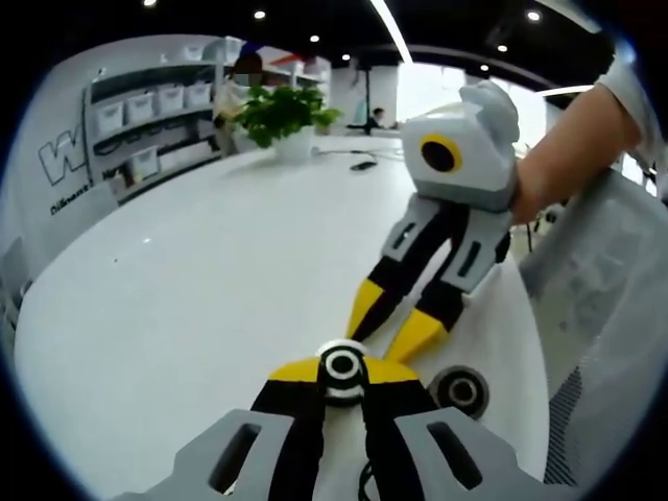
So how far away from us is the wheel seen at (343, 365) in this picture? Give it in cm. Number only. 12.2
So how far away from us is pixel (481, 200) in this picture? Give it in cm. Number only. 11.4
So how far away from us is pixel (400, 113) in this picture? Give it in cm. Number only. 384.9
So how far away from us is pixel (198, 329) in this picture? Give it in cm. Number only. 15.8
So how far away from us is pixel (281, 254) in this picture? Give it in cm. Number only. 25.1
So how far away from us is pixel (158, 172) in this picture? Give it in cm. Number only. 153.0
